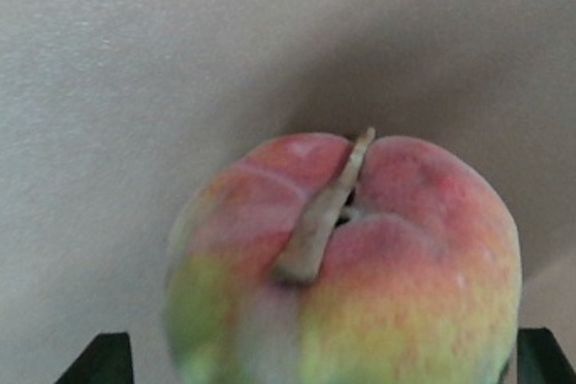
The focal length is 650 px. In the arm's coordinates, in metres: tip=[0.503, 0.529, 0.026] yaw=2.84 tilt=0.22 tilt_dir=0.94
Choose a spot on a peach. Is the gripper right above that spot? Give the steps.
Peach: at (346, 310)
Going straight down, the gripper lands at: (326, 342)
Error right in the image ≈ 0.009 m
Error up in the image ≈ 0.035 m
Image right, in the arm's axes = (cos(yaw), sin(yaw)) = (cos(2.84), sin(2.84)) = (-0.955, 0.297)
Image up, in the arm's axes = (-sin(yaw), cos(yaw)) = (-0.297, -0.955)
Move = error right × image right + error up × image up = 0.009 × (-0.955, 0.297) + 0.035 × (-0.297, -0.955) = (-0.019, -0.031) m
Target = tip + move = (0.503, 0.529) + (-0.019, -0.031) = (0.484, 0.498) m
Distance to move = √((-0.019)² + (-0.031)²) = 0.036 m
Lined up (within 0.02 m)? 0.036 ≥ 0.02, so no
